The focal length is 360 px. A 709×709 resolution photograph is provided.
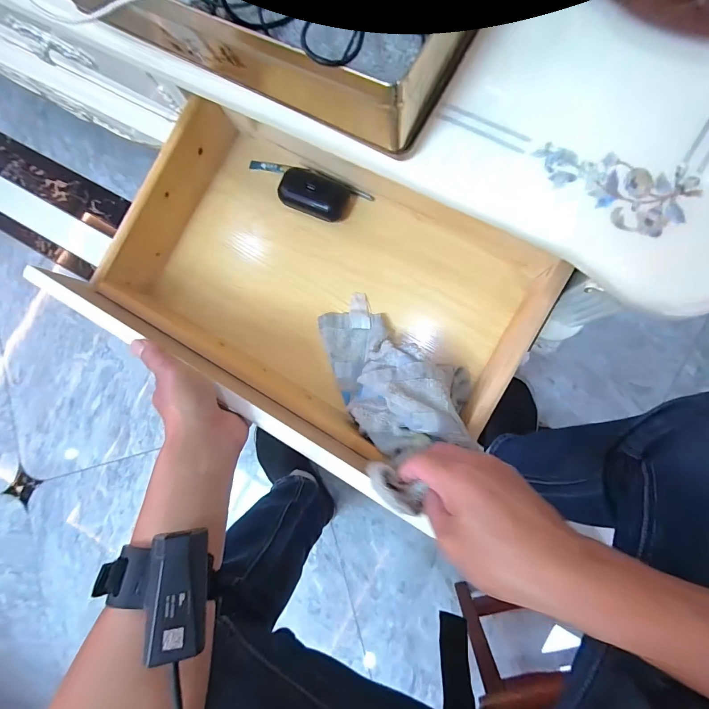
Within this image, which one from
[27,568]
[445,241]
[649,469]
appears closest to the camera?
[649,469]

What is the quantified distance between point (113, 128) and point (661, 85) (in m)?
0.893

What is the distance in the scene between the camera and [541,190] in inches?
10.87

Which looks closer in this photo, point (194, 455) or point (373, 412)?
point (194, 455)

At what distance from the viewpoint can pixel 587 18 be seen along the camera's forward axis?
0.264 m

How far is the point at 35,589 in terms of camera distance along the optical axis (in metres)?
0.795

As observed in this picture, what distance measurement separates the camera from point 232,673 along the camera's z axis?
0.286m

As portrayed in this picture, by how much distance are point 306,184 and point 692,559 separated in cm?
51.3

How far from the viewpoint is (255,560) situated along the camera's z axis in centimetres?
41.6

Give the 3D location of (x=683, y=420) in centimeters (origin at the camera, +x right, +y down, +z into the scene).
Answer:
(27.3, 5.5, 29.5)

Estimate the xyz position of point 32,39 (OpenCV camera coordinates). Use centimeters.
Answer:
(-45.1, -44.2, 49.8)

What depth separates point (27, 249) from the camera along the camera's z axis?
2.839ft

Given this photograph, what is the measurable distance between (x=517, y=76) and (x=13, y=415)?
1.146 metres

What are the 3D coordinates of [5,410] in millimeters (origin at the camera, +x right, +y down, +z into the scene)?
(-822, 132, 837)

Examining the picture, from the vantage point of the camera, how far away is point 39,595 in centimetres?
79.4

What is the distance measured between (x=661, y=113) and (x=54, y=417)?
1138 mm

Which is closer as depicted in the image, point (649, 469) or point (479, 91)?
point (479, 91)

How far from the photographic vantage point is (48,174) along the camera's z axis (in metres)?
0.912

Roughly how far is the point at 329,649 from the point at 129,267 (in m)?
0.789

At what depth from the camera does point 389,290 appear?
0.460 m

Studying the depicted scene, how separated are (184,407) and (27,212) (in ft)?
5.147

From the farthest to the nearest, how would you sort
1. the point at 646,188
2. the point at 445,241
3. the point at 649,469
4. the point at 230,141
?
the point at 230,141
the point at 445,241
the point at 649,469
the point at 646,188

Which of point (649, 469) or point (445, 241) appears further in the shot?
point (445, 241)
